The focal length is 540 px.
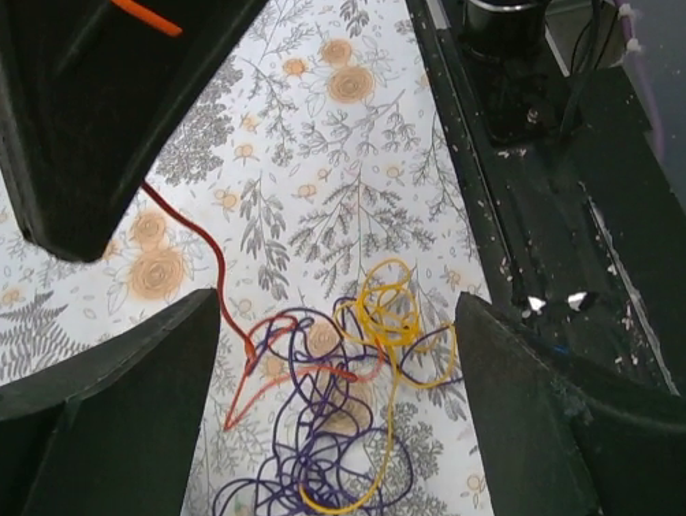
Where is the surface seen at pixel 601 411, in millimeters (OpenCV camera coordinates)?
(34, 20, 71)

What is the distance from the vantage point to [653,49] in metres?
0.42

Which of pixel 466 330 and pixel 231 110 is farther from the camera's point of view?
pixel 231 110

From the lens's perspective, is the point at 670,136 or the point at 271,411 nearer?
the point at 271,411

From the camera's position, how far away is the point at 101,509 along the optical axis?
0.08m

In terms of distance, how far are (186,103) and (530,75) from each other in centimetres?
37.0

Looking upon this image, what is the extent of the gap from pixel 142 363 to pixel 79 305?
350mm

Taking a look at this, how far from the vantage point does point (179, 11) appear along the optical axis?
0.11 m

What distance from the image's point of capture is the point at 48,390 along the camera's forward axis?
79 millimetres

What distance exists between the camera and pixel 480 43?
0.42 metres

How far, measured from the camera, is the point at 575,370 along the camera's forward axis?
92 millimetres

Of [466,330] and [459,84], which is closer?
[466,330]

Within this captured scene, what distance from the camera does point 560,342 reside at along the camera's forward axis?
13.42 inches

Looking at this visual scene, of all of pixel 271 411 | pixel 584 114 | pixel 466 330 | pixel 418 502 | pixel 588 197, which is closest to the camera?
pixel 466 330

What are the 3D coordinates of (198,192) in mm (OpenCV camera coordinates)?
(-115, -53, 428)

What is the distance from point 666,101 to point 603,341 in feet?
0.65

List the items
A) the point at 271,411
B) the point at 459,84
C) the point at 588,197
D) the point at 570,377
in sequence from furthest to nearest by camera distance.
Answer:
1. the point at 459,84
2. the point at 588,197
3. the point at 271,411
4. the point at 570,377

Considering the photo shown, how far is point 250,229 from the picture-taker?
1.334 ft

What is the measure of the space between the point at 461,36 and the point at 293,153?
0.557 feet

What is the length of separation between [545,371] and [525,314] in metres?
0.28

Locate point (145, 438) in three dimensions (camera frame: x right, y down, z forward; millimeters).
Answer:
(-35, 32, 96)

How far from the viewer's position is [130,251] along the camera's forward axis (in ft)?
1.36

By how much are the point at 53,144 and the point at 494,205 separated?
0.33m
